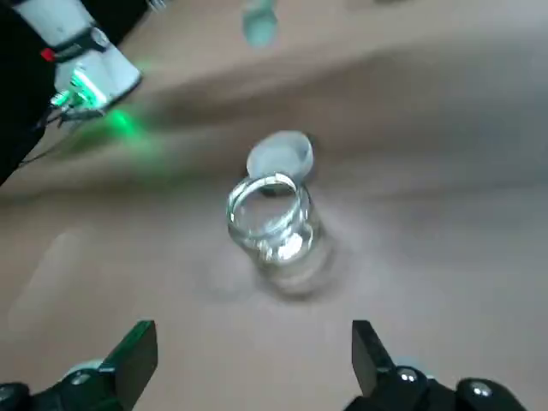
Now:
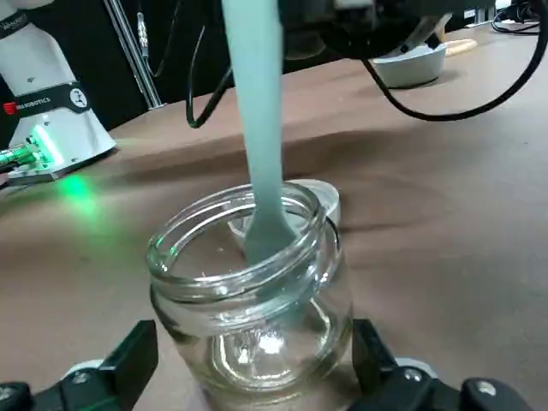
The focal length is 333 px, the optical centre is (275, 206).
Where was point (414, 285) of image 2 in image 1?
[342, 206]
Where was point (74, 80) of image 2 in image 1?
[91, 20]
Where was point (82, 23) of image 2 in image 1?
out of view
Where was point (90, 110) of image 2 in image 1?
[112, 46]
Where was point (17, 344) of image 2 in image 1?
[147, 243]
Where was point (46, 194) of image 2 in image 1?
[103, 131]
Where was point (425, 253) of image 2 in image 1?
[352, 186]
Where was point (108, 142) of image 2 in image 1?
[133, 72]
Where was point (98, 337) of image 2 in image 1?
[188, 238]
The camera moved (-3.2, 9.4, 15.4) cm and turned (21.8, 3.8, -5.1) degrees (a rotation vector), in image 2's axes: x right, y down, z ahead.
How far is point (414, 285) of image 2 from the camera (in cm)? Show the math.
In image 1: (342, 206)
Lens distortion: small
Corrected for the turn = (342, 206) rotated by (-21.8, -3.8, 5.1) degrees = (317, 344)
Disparity in x = 317 - 414 = -97 px
Pixels from centre = 317 - 275 = 42 px
Depth = (focal length × move right - pixels from centre × move ahead) / disparity = (333 × (-3.2) - 42 × 15.4) / (-97) = (-1065.6 - 646.8) / (-97) = -1712.4 / (-97) = 17.7 cm
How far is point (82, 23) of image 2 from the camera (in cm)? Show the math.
In image 1: out of view, so can't triangulate
Estimated depth ≈ 107.0 cm
